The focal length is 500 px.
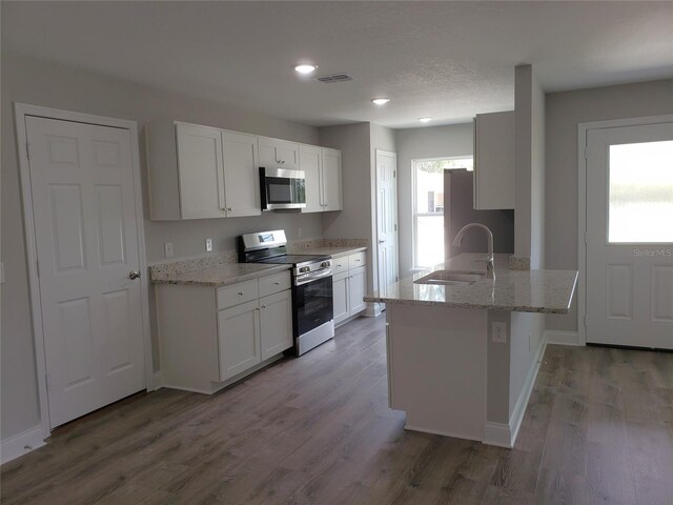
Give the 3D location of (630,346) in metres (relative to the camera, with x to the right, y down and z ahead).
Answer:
(2.75, 0.88, 4.63)

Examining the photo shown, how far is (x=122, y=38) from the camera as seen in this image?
2756 millimetres

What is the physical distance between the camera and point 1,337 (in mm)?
2898

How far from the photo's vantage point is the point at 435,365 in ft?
9.78

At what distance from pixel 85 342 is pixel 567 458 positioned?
3.12m

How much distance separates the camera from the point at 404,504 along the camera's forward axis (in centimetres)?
236

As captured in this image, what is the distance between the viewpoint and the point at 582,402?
11.3ft

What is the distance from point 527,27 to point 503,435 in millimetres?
2338

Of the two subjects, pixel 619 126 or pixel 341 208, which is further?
pixel 341 208

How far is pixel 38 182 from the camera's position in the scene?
10.2ft

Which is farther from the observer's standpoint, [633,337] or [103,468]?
[633,337]

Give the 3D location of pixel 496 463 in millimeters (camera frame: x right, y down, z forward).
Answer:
(866, 1139, 2676)

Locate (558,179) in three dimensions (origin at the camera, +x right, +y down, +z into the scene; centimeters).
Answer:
(213, -70, 474)

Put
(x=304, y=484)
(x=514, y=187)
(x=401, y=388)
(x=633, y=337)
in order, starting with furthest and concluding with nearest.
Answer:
(x=633, y=337), (x=514, y=187), (x=401, y=388), (x=304, y=484)

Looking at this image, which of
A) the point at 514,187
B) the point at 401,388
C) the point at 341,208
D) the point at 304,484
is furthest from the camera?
the point at 341,208

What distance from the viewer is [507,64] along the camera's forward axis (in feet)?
11.8

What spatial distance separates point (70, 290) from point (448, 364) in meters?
2.51

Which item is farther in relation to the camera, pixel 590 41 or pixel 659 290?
pixel 659 290

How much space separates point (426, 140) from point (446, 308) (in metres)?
4.12

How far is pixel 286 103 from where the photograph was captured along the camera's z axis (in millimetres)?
4691

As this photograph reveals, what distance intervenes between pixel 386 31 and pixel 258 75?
119cm

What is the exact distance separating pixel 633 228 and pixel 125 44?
14.3 feet

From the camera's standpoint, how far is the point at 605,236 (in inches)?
182
